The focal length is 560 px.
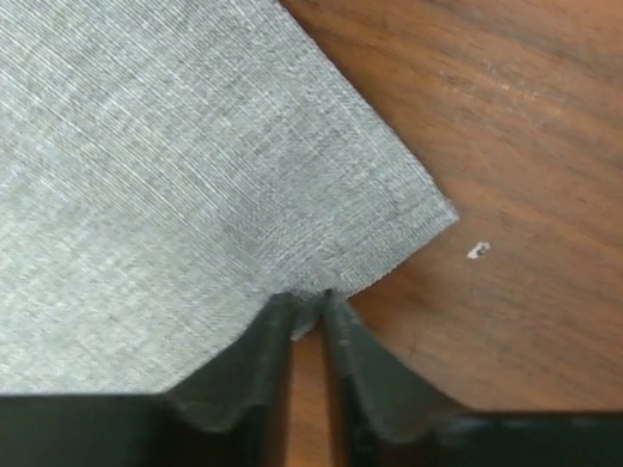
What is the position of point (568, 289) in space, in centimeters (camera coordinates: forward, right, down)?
(14.4, 6.8, 1.5)

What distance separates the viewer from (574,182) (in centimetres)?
13.5

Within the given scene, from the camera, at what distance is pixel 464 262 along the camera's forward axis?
144 mm

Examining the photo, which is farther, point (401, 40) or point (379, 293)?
point (379, 293)

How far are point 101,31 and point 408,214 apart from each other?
0.086m

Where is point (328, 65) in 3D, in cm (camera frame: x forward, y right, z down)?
(12.9, 0.4, -3.9)

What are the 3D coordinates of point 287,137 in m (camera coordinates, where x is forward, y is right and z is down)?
(0.135, -0.006, -0.023)

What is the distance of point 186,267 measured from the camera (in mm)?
150

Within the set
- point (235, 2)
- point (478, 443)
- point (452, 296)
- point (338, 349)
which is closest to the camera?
point (478, 443)

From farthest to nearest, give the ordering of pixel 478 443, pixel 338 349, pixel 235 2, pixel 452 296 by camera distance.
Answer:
1. pixel 452 296
2. pixel 235 2
3. pixel 338 349
4. pixel 478 443

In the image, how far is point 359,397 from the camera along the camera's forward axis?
0.258 ft

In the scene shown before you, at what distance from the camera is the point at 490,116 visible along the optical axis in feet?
0.429

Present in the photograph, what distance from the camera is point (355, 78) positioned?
130 millimetres

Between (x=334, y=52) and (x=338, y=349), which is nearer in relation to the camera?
(x=338, y=349)

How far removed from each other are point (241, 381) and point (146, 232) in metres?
0.073

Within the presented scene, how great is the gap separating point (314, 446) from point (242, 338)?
0.246 feet

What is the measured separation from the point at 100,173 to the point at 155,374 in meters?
0.061

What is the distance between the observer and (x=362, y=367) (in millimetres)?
92

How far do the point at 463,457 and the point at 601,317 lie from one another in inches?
5.27

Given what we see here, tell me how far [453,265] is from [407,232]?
0.050 ft

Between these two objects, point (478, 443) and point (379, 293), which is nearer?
point (478, 443)

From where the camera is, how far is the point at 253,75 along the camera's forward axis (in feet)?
0.430

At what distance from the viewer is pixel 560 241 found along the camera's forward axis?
14.0 centimetres
